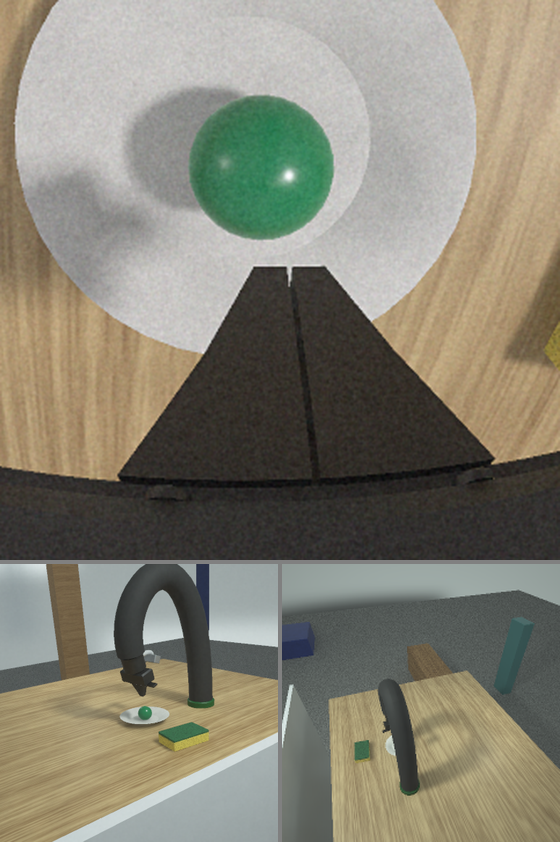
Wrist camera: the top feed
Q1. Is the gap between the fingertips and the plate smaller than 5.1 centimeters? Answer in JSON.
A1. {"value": false}

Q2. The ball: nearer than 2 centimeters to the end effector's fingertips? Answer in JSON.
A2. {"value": false}

